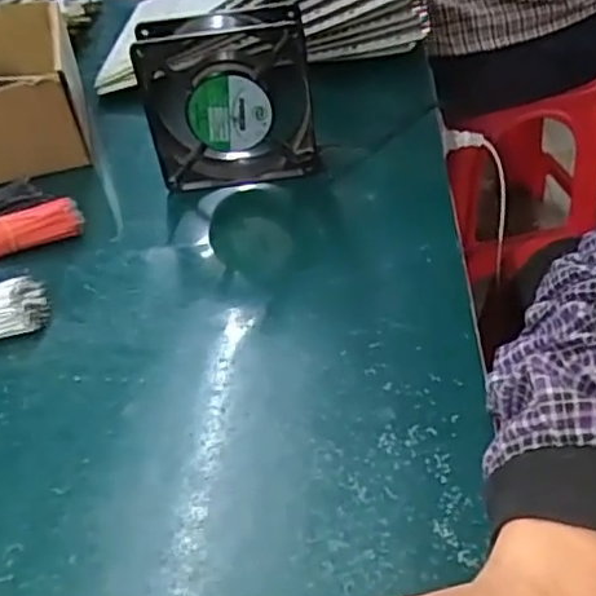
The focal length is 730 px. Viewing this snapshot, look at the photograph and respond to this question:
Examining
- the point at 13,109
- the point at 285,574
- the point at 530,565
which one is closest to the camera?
the point at 530,565

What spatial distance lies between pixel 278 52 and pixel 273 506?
0.31 meters

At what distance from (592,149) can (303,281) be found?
99.7 cm

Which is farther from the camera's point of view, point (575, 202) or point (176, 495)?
point (575, 202)

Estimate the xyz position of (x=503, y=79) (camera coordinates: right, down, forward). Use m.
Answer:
(0.319, -0.338, 1.128)

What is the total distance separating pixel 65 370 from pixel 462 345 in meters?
0.23

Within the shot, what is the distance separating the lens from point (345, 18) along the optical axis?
25.41 inches

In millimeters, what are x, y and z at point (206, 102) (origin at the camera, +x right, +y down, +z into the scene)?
(-66, -140, 527)

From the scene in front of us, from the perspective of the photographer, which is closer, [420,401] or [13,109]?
[420,401]

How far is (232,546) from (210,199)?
0.31 meters

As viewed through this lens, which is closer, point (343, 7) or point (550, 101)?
point (343, 7)

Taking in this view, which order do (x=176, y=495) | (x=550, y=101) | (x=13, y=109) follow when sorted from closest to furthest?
1. (x=176, y=495)
2. (x=13, y=109)
3. (x=550, y=101)

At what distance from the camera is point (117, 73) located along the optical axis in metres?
0.70

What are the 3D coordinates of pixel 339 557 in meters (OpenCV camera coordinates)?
(0.018, 0.115, 0.321)

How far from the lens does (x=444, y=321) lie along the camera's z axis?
0.43 meters

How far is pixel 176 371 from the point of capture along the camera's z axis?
1.390 ft

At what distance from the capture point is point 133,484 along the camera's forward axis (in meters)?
0.37

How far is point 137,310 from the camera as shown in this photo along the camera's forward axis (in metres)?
0.47

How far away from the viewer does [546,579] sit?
24.2cm

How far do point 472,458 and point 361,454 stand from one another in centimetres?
5.4

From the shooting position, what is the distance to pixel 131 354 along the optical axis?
1.442ft

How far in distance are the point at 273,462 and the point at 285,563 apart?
0.184 feet

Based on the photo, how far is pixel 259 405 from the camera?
39.5cm
